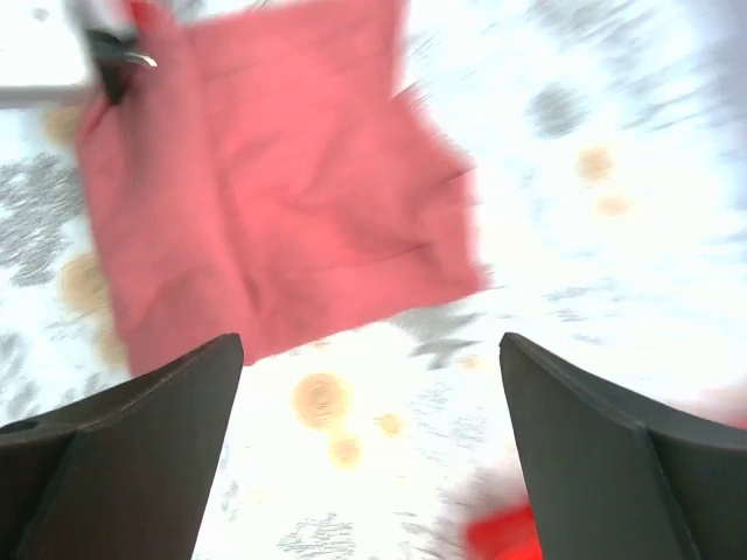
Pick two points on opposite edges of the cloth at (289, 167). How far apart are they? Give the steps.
Real size ≈ 26.5 cm
Opposite edges: (88, 208), (438, 138)
Size in the image = √((438 - 88)² + (208 - 138)²) = 357 px
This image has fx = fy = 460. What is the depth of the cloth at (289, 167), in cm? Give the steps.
Distance = focal length × real size / size in the image = 460 × 26.5 / 357 = 34.1 cm
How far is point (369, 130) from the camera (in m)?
0.363
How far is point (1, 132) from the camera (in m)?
0.288
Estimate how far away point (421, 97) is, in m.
0.380
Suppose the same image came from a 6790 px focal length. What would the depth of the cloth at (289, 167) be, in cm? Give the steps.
Distance = focal length × real size / size in the image = 6790 × 26.5 / 357 = 504.0 cm
